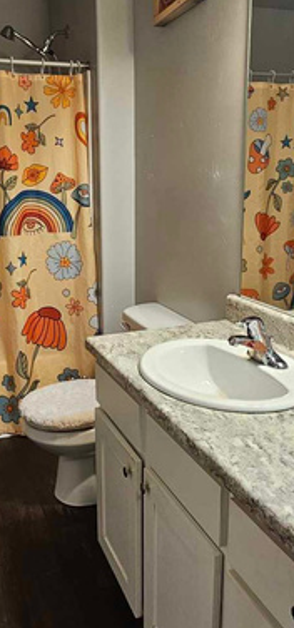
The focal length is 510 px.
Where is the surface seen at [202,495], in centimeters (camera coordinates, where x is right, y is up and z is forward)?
(10, -34, 101)

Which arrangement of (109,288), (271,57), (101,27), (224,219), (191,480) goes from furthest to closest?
1. (109,288)
2. (101,27)
3. (224,219)
4. (271,57)
5. (191,480)

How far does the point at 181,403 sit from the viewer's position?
1128 millimetres

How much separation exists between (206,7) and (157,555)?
5.44 ft

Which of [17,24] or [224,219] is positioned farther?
[17,24]

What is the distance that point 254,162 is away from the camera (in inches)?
60.9

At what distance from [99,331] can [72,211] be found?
0.63m

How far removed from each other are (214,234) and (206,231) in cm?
5

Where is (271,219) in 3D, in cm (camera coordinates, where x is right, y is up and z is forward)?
(36, 28, 153)

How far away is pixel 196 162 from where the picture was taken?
6.06 ft

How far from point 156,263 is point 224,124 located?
0.74 m

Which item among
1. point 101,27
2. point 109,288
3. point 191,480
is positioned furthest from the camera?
point 109,288

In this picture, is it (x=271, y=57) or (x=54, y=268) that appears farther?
(x=54, y=268)

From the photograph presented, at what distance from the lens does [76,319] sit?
2568mm

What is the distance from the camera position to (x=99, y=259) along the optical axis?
2501mm

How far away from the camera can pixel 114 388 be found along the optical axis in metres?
1.43

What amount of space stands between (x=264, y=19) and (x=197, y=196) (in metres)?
0.61

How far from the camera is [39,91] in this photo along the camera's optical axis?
223cm

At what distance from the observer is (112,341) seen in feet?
4.97

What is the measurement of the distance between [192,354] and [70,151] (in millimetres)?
1351

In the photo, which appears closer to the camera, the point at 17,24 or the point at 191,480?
the point at 191,480

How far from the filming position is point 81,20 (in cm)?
232

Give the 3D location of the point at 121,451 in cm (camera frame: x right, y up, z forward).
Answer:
(-7, -37, 141)
